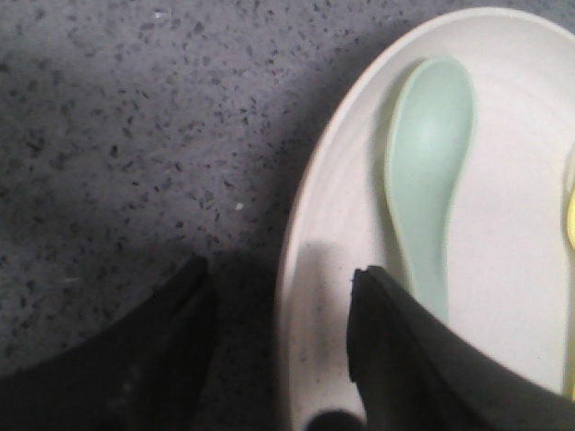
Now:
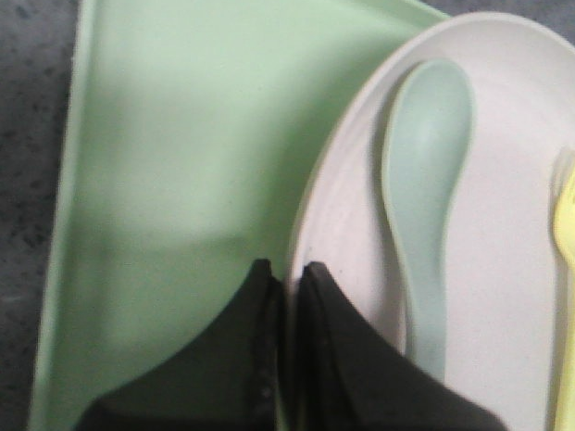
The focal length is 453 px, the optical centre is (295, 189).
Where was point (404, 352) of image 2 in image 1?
out of view
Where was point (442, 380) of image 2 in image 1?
out of view
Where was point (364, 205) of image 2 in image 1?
moved
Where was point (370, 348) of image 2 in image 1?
on the gripper
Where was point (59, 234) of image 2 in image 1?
out of view
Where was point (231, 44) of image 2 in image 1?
out of view
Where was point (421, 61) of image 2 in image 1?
moved
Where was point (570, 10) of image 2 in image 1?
out of view
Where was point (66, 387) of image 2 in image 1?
out of view
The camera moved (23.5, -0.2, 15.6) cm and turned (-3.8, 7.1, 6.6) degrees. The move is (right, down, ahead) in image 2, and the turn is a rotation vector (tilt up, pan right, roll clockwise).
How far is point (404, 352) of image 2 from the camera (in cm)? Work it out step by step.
In image 1: out of view, so can't triangulate
Depth by eye ≈ 16.5 cm
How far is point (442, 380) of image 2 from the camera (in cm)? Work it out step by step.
In image 1: out of view, so can't triangulate
Depth by eye ≈ 17.4 cm
